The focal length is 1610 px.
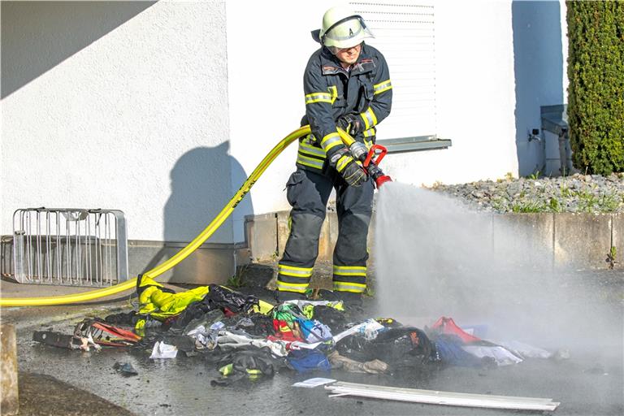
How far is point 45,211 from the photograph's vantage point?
15.2 m

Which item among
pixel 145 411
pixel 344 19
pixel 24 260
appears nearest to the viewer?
pixel 145 411

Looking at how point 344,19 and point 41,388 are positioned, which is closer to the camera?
point 41,388

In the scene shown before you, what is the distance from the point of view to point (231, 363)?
9319 millimetres

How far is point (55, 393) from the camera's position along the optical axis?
8104 millimetres

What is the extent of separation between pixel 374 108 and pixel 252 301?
169 cm

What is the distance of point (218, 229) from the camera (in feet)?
45.5

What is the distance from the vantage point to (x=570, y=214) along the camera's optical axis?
1401 cm

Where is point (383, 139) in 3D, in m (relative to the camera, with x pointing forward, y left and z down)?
(16.47, -0.74, -0.70)

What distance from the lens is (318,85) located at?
11021 mm

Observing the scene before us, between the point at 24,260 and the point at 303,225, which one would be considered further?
the point at 24,260

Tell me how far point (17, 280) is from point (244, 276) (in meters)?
2.80

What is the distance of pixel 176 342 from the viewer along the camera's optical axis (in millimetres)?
10132

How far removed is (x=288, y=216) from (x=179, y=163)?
3.56 feet

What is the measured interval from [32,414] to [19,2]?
9.01 metres

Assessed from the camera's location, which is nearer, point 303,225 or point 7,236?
point 303,225

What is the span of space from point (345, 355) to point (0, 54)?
8.01 m

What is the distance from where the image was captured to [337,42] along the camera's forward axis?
11.0 m

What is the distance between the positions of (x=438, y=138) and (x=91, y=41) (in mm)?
4443

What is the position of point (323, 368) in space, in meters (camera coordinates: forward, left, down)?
(9.31, -0.07, 0.93)

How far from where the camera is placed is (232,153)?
13.7m

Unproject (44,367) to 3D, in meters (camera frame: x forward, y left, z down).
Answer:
(9.80, 1.63, 0.97)

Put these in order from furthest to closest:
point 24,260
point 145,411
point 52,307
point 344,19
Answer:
1. point 24,260
2. point 52,307
3. point 344,19
4. point 145,411
